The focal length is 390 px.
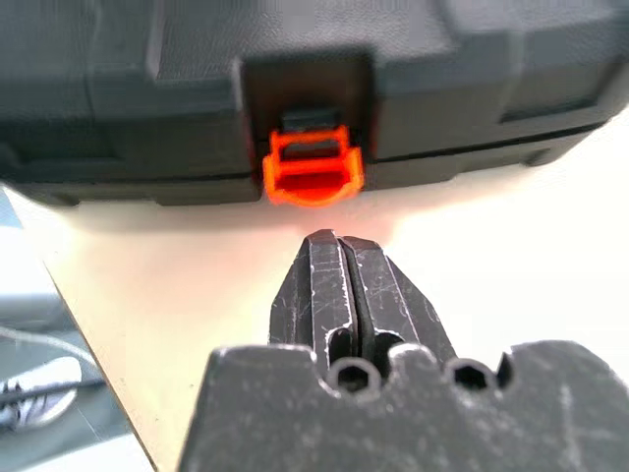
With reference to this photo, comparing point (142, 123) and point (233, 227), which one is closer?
point (142, 123)

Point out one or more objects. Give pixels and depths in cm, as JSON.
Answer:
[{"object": "latch", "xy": [310, 169], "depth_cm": 11.5}]

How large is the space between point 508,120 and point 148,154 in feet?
0.35

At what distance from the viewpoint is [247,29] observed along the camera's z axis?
0.331 ft

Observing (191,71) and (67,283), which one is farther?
(67,283)

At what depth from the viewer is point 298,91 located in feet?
0.35

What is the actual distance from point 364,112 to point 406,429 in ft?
0.29

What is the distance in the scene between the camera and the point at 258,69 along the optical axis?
0.10 m

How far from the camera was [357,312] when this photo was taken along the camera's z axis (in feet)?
0.22

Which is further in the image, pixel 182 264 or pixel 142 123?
pixel 182 264

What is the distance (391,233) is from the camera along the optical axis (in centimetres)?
14.4

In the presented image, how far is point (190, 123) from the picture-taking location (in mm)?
103

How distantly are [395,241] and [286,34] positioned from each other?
78 mm

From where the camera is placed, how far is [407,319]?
0.209 ft

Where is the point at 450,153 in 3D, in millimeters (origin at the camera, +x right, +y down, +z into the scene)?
(46, -26, 128)

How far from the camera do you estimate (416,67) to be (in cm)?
9.9

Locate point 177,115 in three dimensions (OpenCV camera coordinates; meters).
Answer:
(-0.035, -0.031, 0.101)

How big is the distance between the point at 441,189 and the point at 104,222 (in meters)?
0.13
